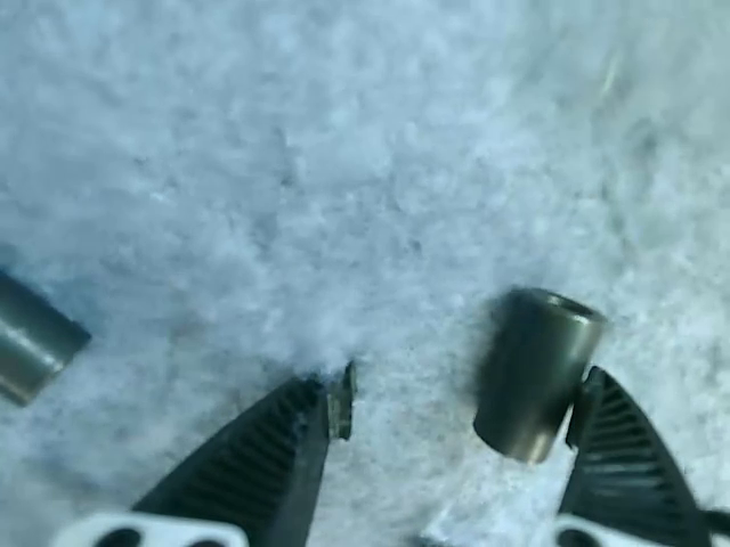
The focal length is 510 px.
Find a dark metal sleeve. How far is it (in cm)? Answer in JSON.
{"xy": [549, 335], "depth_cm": 11.3}
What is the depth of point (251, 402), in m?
0.123
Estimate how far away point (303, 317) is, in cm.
11.7
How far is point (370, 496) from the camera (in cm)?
13.6
